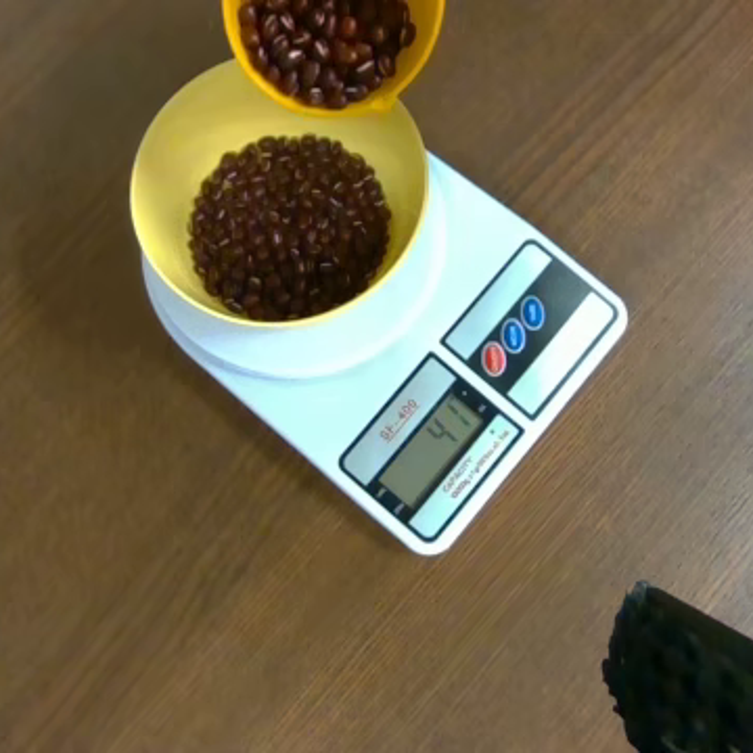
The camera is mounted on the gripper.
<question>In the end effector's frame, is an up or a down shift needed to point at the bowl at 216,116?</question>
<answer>up</answer>
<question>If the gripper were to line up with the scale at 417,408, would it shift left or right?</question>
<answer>right</answer>
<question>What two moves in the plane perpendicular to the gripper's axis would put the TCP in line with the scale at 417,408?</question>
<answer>right by 4.9cm and down by 7.6cm</answer>
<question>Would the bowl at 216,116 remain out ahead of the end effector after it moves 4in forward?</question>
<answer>yes</answer>
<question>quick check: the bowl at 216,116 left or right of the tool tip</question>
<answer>left</answer>
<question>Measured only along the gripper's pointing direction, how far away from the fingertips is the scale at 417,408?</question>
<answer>20.1cm</answer>
